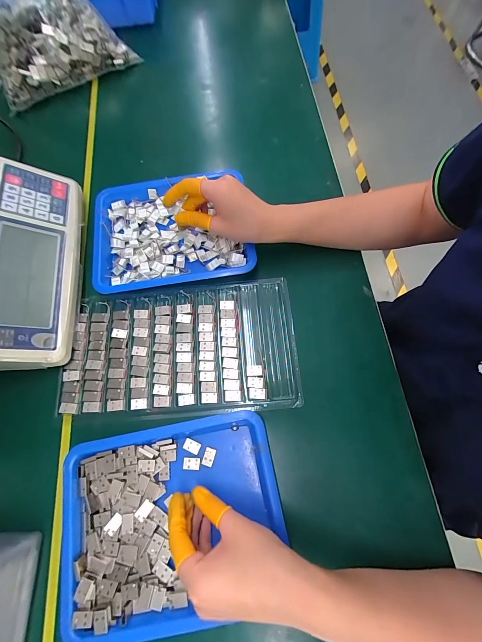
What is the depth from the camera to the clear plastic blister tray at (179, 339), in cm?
35.7
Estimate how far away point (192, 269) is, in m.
0.387
